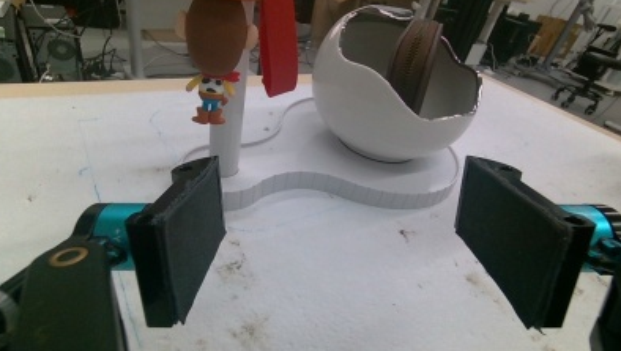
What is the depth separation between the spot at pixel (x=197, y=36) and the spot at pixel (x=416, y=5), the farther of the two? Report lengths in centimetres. 206.6
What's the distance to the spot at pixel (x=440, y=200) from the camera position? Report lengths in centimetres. 28.0
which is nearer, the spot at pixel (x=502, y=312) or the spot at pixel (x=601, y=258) spot at pixel (x=601, y=258)
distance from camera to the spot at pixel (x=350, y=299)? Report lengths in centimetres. 18.2
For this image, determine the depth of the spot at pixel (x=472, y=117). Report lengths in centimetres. 25.6
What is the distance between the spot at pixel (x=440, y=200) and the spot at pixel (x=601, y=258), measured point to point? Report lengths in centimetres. 21.1
